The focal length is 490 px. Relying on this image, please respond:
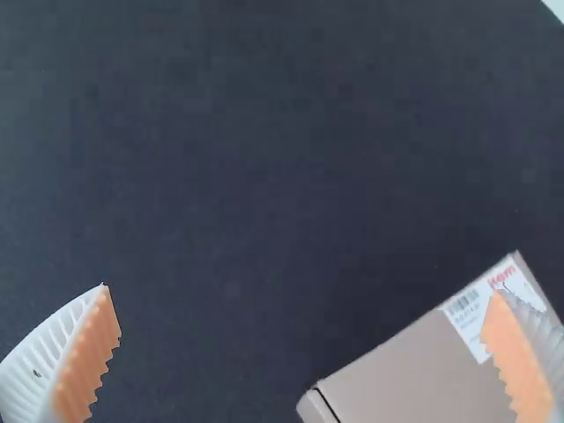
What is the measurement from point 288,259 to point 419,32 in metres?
0.302

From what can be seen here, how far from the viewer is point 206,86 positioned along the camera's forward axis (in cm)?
42.3

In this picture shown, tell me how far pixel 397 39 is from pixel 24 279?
1.430 ft

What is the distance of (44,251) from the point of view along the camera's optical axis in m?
0.346

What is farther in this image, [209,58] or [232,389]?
[209,58]

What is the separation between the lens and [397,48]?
47.5 cm

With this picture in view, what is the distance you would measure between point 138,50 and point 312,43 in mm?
175

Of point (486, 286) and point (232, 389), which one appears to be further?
point (232, 389)

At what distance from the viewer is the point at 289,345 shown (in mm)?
347

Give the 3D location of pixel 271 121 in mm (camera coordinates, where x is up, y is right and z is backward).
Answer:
(87, -28, -419)

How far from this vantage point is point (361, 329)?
1.177 ft

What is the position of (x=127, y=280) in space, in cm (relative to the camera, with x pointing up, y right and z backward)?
(-4.6, -13.5, -34.9)

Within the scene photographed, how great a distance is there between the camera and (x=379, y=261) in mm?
383

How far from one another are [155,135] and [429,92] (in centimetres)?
26.6

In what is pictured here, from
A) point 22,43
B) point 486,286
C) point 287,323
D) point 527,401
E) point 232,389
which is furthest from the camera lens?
point 22,43

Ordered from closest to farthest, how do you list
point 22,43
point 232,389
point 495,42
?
point 232,389 → point 22,43 → point 495,42

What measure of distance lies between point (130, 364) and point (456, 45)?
461 millimetres

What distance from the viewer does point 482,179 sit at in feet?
1.407

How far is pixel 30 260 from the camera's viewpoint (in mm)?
342

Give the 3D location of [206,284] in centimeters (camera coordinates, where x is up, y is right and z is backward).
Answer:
(-4.8, -7.3, -35.8)

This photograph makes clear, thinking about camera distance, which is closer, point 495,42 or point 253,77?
point 253,77

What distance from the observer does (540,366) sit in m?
0.090

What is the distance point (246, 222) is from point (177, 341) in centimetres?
10.8
